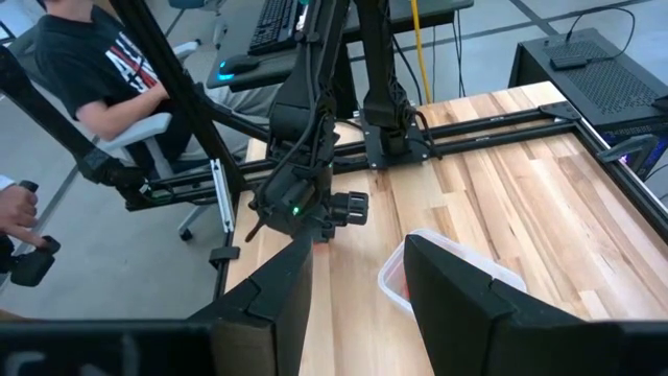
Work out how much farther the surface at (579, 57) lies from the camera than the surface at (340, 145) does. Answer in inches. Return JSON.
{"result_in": 12.9}
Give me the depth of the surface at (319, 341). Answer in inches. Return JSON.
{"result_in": 20.5}
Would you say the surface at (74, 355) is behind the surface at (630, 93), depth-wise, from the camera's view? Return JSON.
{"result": false}
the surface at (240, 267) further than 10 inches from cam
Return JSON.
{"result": true}
